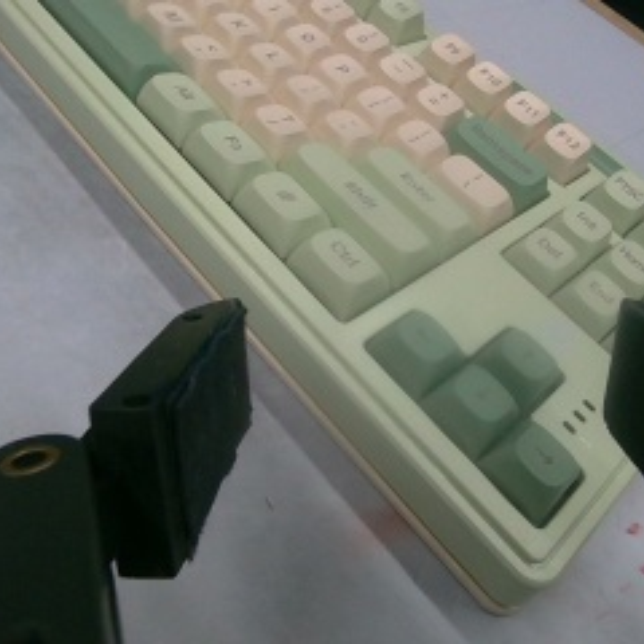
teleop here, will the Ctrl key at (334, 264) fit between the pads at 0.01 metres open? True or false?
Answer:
False
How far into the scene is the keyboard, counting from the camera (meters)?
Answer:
0.16
